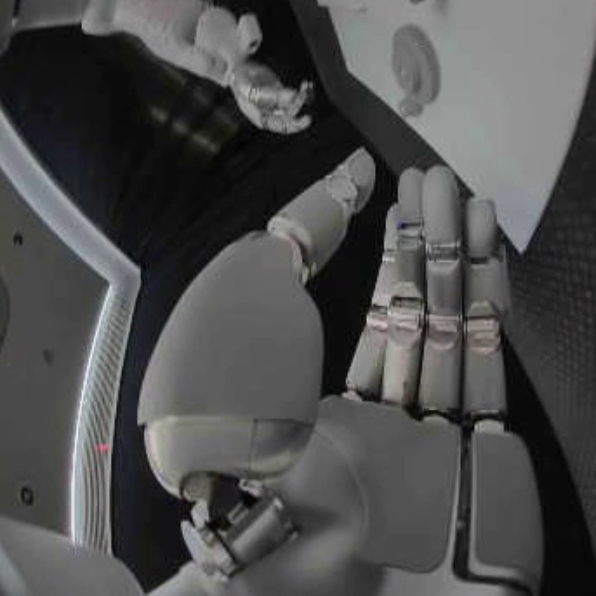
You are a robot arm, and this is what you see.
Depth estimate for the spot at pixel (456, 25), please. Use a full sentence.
The picture puts the spot at pixel (456, 25) at a depth of 8.6 cm.
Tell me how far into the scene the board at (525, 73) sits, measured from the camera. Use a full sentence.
The z-distance from the camera to the board at (525, 73) is 6.0 cm.
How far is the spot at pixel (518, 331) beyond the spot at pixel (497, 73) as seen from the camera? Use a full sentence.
The spot at pixel (518, 331) is farther from the camera than the spot at pixel (497, 73) by 11.0 cm.
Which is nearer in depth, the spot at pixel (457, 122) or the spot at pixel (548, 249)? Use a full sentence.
Comparing how far the spot at pixel (457, 122) and the spot at pixel (548, 249) are from the camera, the nearer is the spot at pixel (548, 249).
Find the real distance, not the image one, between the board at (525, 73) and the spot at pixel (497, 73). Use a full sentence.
Taking depth into account, the board at (525, 73) and the spot at pixel (497, 73) are 2.2 cm apart.
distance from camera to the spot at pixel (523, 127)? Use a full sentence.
The distance from the camera to the spot at pixel (523, 127) is 8.1 cm.
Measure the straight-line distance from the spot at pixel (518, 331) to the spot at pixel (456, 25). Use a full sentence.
Taking depth into account, the spot at pixel (518, 331) and the spot at pixel (456, 25) are 25.1 cm apart.
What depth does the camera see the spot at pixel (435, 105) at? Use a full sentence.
The picture puts the spot at pixel (435, 105) at a depth of 16.2 cm.
